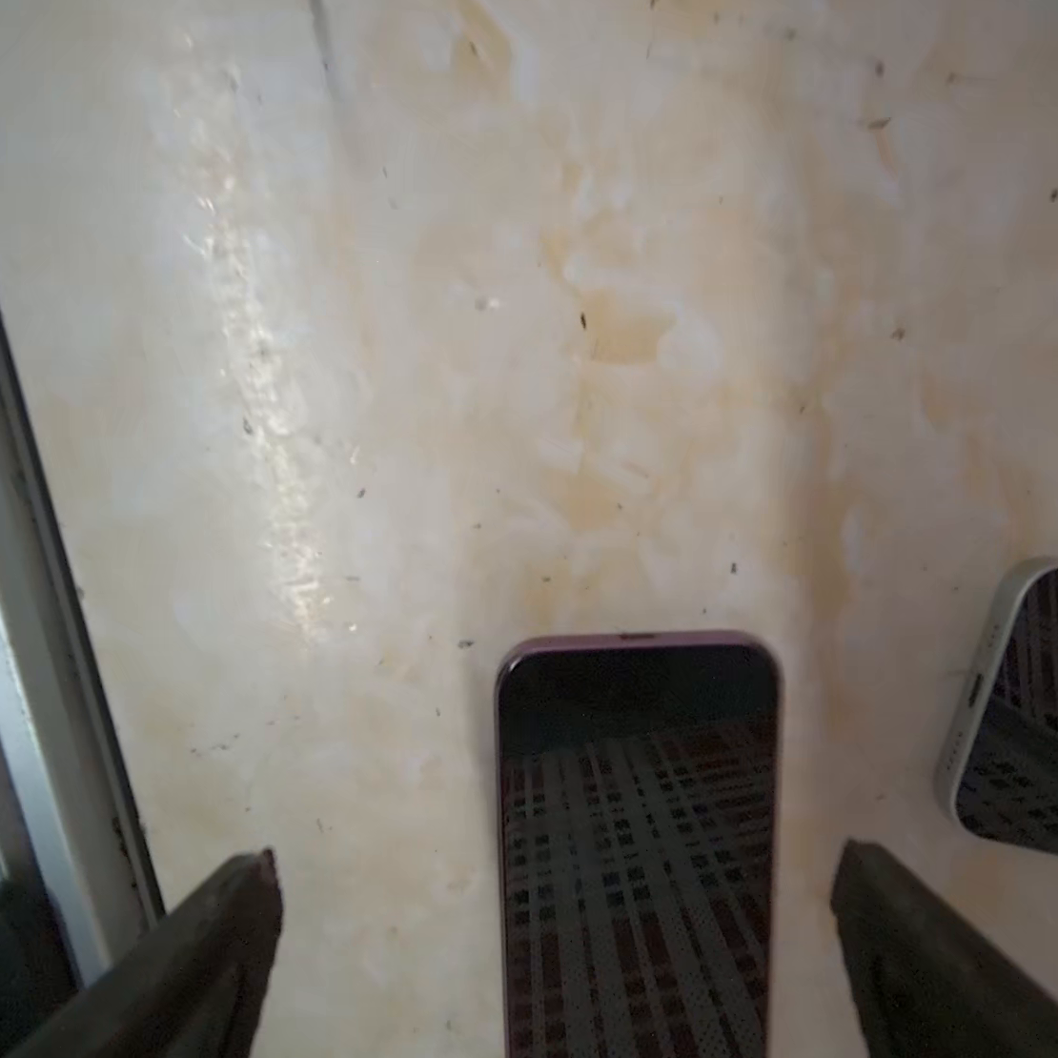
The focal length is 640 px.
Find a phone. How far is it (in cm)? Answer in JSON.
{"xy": [638, 724], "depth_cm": 16.7}
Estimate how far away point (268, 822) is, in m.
0.173
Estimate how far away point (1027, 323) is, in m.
0.161
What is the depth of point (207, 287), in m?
0.151
